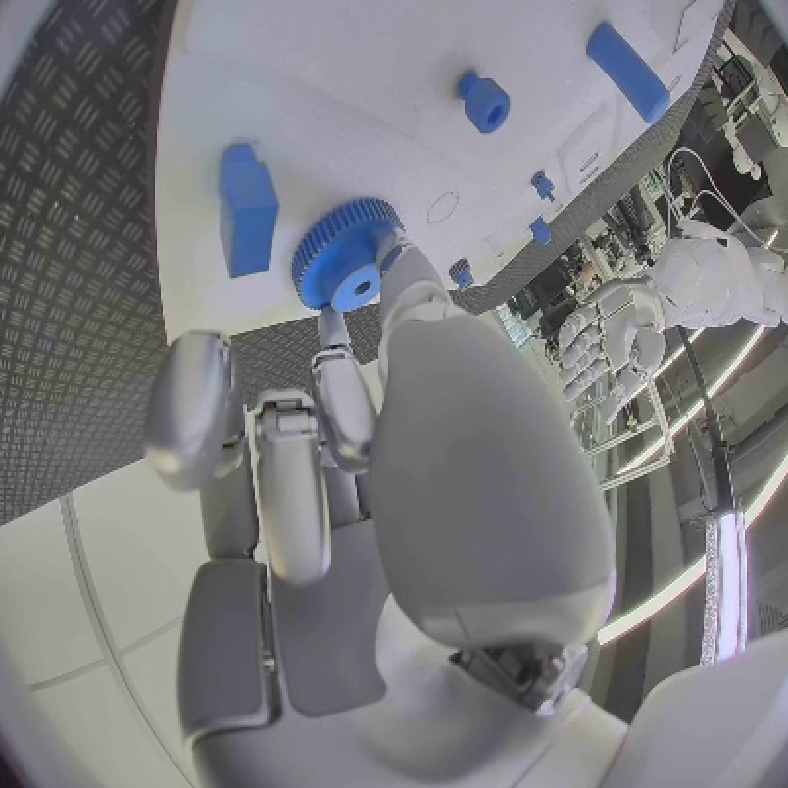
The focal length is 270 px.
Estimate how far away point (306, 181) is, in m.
0.085
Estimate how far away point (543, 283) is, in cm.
178.0
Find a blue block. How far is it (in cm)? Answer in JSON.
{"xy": [246, 206], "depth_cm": 5.1}
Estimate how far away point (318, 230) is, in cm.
10.7
